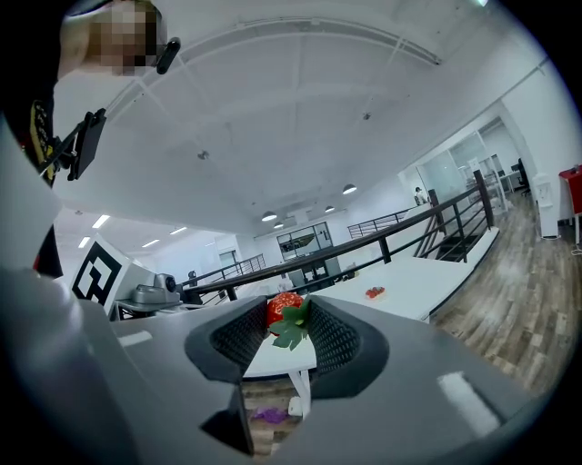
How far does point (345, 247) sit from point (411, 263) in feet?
1.685

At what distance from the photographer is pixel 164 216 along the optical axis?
218.8 cm

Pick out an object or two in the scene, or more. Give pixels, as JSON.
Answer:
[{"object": "strawberry", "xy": [282, 307]}]

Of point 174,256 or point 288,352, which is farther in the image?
point 174,256

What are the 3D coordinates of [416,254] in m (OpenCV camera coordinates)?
(2.928, 0.581, 2.533)

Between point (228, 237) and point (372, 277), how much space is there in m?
5.977

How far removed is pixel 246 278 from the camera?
1065 millimetres

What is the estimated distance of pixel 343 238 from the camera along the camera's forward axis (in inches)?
323.72

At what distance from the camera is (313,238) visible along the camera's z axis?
8.105 m

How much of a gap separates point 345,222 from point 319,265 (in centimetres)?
314.8

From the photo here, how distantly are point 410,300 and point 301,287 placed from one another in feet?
2.560

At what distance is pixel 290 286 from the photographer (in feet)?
26.806

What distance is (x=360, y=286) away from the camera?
0.784 metres

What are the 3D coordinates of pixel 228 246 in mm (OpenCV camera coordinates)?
(-2745, 732, 5725)

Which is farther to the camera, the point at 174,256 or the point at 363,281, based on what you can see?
the point at 174,256

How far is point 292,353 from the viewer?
0.413m

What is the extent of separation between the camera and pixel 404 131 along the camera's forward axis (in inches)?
100.72

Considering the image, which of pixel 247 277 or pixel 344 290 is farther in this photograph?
pixel 247 277
